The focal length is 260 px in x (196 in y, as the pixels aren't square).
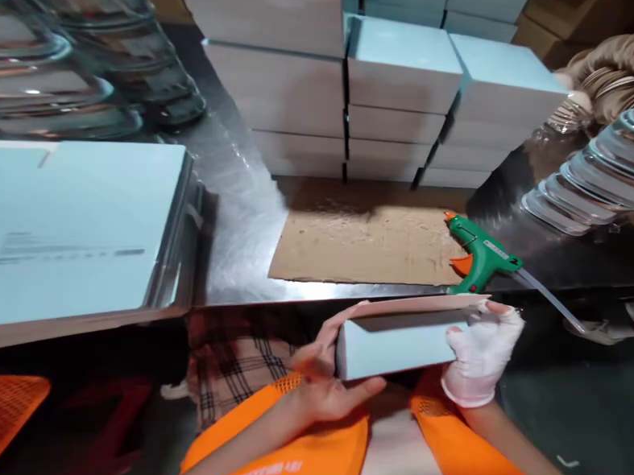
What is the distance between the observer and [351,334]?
0.820ft

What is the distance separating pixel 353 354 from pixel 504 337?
0.15 meters

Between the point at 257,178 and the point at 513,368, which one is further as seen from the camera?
the point at 513,368

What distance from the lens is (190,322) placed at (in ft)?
1.83

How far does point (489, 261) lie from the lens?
14.12 inches

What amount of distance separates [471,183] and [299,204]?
0.35m

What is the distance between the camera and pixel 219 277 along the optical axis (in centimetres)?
44.9

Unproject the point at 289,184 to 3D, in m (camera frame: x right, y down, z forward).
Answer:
(-0.048, -0.139, 0.547)

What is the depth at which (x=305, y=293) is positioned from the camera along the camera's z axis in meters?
0.41

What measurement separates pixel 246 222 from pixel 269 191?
0.10m

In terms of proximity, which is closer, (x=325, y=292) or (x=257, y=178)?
(x=325, y=292)

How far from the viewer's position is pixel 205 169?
60.8cm

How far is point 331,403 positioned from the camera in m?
0.25

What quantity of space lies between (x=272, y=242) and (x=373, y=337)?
0.900ft

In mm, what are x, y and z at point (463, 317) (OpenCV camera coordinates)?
(165, 125, 262)

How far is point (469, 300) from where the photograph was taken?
252 mm

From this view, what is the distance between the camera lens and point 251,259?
45.6cm

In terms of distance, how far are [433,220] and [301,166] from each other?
28.1cm

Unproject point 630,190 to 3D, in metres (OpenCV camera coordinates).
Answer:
(0.489, -0.102, 0.275)

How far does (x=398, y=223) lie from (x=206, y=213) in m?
0.33
